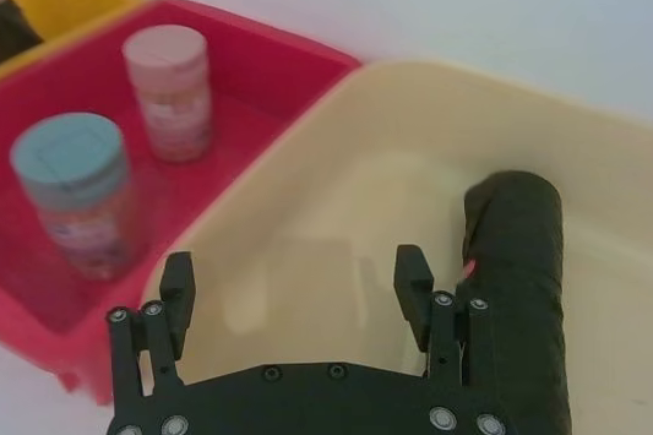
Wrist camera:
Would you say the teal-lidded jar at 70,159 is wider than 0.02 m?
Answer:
yes
